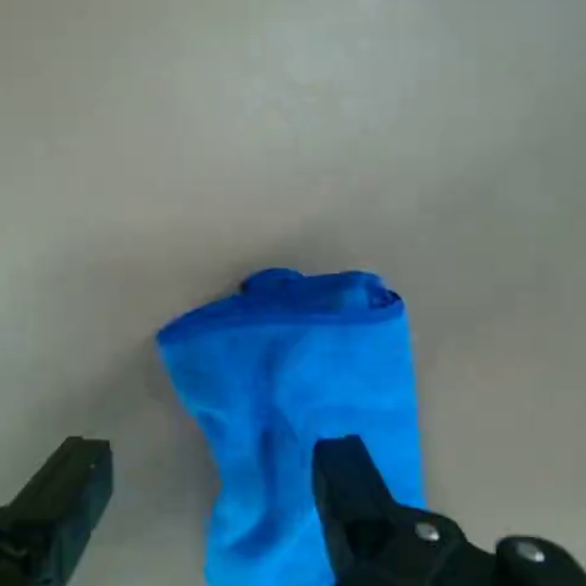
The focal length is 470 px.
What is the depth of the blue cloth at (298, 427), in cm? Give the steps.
Actual size ≈ 8.6 cm
Opposite edges: (210, 445), (416, 403)
Size in pixels = sqrt((416 - 210)^2 + (445 - 403)^2) = 210 px
Depth = focal length * actual size / size in pixels = 470 * 8.6 / 210 = 19.2 cm
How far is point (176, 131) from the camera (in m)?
0.201
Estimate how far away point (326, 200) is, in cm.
20.9
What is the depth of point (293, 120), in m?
0.201
